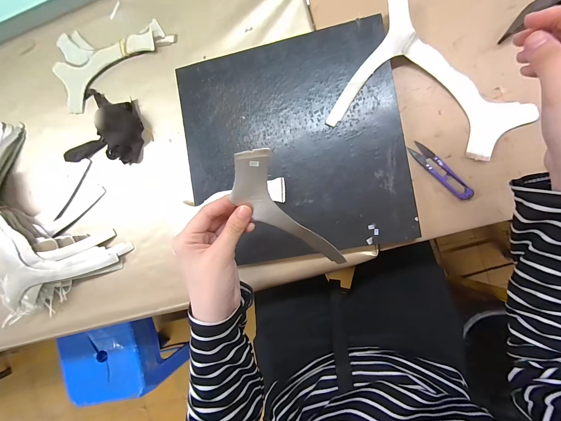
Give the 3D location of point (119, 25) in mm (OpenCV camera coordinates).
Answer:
(-256, -294, 404)

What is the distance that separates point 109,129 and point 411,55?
17.46 inches

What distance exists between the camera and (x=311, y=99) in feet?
1.145

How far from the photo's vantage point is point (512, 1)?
0.333m

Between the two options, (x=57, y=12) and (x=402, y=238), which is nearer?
(x=402, y=238)

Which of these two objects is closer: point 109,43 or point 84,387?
point 109,43

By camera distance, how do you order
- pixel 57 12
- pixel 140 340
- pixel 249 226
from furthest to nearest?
pixel 140 340 → pixel 57 12 → pixel 249 226

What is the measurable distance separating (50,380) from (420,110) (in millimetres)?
1852

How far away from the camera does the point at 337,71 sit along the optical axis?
344 mm

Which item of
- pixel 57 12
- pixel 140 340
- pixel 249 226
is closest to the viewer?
pixel 249 226

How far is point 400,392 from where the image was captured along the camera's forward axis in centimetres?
31.9

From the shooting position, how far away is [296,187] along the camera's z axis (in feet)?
1.149

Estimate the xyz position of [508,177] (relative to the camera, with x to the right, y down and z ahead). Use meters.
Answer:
(0.298, -0.043, 0.332)

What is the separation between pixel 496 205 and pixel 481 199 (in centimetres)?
1.8

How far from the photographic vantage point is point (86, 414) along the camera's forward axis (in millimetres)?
1153

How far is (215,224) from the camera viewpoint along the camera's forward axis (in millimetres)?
269

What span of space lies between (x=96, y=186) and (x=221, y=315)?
326mm

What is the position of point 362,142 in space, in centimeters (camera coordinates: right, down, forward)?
(10.9, -9.1, 33.9)

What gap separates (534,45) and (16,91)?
674 mm

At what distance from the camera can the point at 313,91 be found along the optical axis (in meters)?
0.349

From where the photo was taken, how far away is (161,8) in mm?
398

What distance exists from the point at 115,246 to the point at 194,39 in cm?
35.1

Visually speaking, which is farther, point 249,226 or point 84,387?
point 84,387
